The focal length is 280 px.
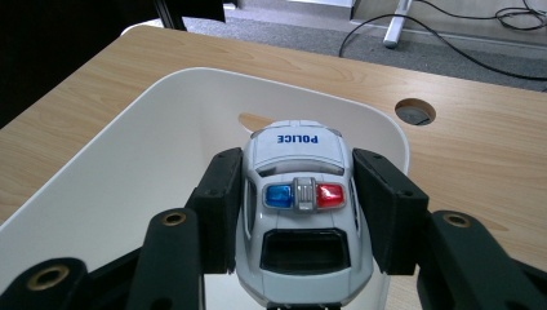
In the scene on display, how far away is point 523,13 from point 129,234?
215.7cm

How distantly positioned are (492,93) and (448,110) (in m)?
0.070

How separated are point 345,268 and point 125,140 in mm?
182

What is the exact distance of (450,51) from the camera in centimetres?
140.5

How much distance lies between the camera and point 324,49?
1.500 m

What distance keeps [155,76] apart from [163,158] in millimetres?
275

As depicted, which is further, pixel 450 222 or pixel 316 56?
pixel 316 56

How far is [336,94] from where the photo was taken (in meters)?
0.394

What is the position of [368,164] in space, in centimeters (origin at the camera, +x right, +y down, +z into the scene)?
(2.9, 0.3, 8.6)

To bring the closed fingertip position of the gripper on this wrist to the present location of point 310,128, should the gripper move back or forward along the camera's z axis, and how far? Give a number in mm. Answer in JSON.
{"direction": "back", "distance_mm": 24}

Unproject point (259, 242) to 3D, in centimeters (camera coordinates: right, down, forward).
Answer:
(-0.3, 2.0, 6.4)

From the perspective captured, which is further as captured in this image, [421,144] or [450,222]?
[421,144]

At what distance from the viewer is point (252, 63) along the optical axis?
0.454m

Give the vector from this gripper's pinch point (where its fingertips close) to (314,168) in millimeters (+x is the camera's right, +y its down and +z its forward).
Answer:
(3, -3, -34)

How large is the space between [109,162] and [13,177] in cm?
27.7

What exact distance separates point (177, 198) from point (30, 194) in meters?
0.216

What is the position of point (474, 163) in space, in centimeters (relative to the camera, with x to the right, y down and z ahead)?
(22.4, 1.0, 31.0)

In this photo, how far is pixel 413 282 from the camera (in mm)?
245

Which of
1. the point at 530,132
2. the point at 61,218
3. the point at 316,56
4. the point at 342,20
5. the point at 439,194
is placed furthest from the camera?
the point at 342,20

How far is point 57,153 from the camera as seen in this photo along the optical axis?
1.226 feet

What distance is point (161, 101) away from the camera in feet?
0.694

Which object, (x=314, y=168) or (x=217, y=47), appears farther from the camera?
(x=217, y=47)

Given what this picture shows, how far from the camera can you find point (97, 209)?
191mm

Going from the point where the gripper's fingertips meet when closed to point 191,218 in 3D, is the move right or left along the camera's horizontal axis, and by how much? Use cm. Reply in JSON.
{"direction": "left", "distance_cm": 2.8}

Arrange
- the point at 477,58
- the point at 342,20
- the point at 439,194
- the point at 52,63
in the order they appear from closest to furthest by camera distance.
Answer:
the point at 439,194, the point at 52,63, the point at 477,58, the point at 342,20

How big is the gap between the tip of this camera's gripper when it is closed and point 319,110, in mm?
91

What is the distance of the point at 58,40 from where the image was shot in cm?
102.9
